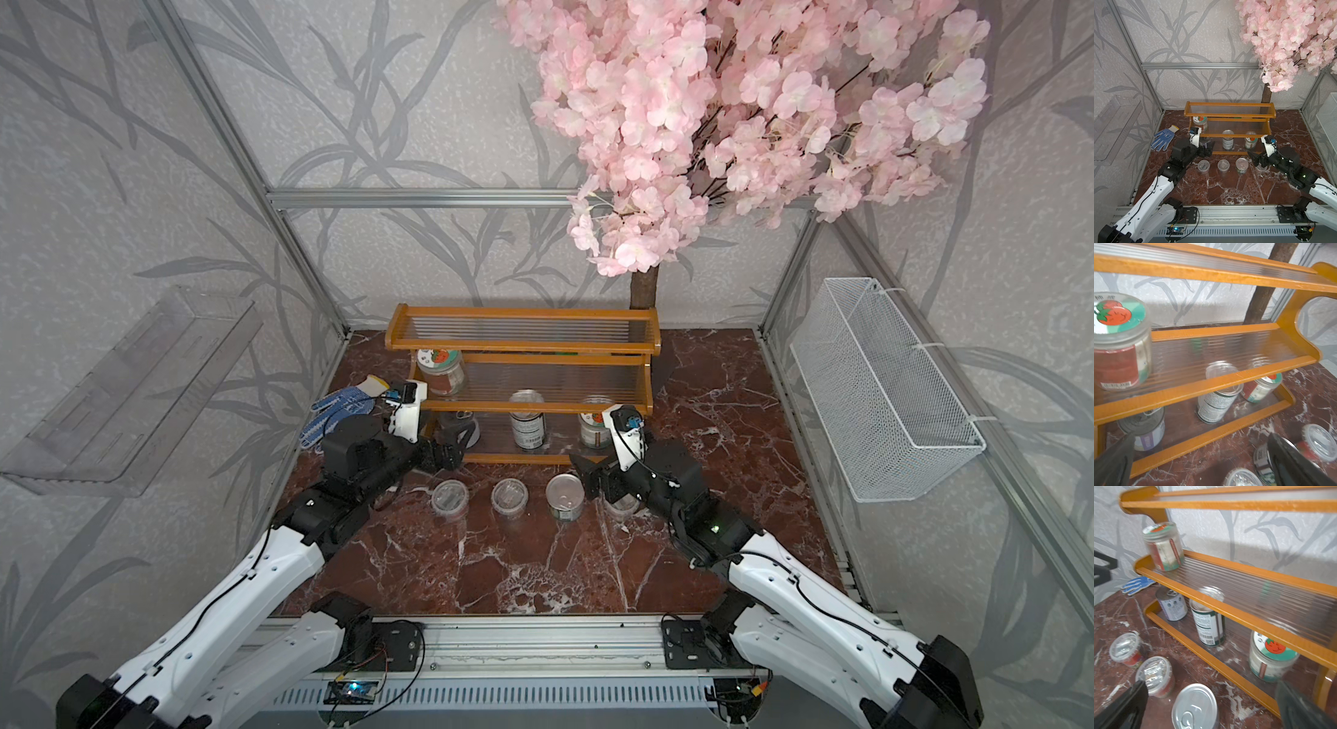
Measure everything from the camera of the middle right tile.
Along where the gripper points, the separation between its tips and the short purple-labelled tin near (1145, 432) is 3 in.
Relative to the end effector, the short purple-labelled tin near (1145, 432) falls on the left.
